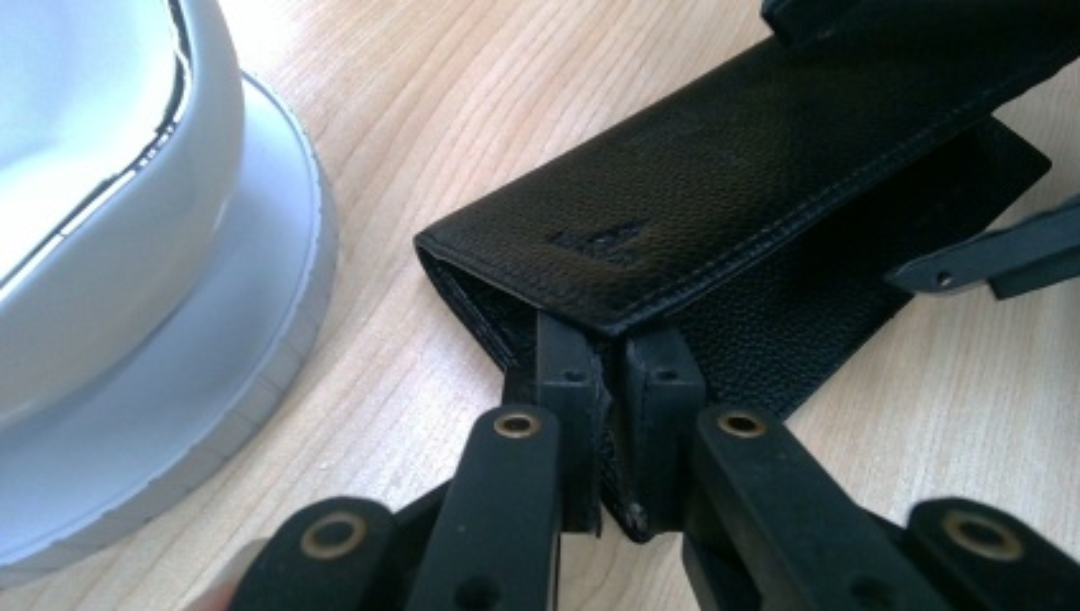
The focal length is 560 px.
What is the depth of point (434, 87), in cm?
19.8
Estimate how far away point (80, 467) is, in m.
0.123
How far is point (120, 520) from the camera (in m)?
0.123
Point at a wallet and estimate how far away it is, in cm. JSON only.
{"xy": [724, 222], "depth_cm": 10.3}
